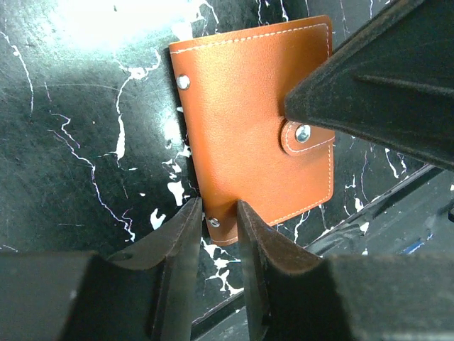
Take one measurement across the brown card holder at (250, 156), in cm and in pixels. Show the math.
Actual size ≈ 10.4 cm
Edges: (248, 29), (285, 220)
Size in pixels = √((285 - 248)² + (220 - 29)²) = 195 px
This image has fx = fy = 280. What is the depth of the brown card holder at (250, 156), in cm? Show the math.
Distance from the camera = focal length × actual size / size in pixels = 280 × 10.4 / 195 = 14.9 cm
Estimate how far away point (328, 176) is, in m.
0.166
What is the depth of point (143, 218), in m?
0.142
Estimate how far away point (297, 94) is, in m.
0.121
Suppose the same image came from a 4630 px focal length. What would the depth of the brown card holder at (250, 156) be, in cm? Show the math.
Distance from the camera = focal length × actual size / size in pixels = 4630 × 10.4 / 195 = 246.9 cm
